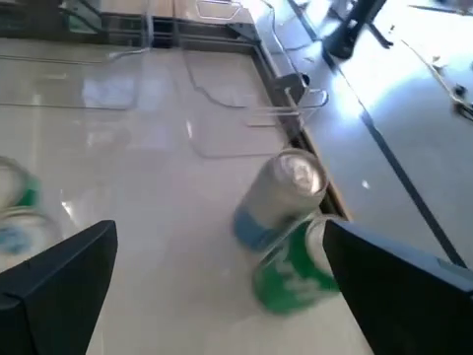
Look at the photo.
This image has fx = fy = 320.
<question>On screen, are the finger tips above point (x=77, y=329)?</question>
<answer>yes</answer>
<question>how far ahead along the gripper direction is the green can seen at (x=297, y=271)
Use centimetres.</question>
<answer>12.9 cm</answer>
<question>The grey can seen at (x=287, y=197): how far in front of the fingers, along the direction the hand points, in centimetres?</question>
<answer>17.1 cm</answer>
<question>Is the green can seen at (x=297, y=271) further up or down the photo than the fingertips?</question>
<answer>down</answer>
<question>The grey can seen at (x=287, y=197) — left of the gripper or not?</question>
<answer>no</answer>
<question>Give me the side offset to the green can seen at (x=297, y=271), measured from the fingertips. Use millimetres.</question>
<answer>right 77 mm</answer>
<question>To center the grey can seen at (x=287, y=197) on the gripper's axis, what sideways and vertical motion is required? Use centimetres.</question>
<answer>right 7.5 cm, then down 6.3 cm</answer>
